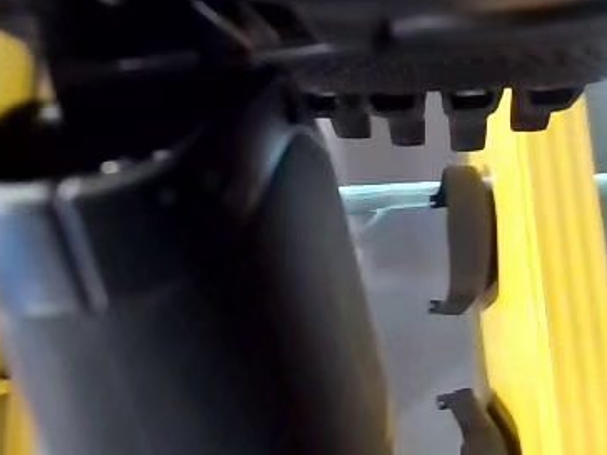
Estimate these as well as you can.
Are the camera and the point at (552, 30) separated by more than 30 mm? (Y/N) Y
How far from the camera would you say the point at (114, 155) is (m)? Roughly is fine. 0.06 m
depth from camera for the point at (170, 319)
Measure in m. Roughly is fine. 0.06 m
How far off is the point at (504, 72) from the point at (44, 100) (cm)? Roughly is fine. 6 cm
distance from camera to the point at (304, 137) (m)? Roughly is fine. 0.07 m
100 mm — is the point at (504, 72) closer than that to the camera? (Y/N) Y
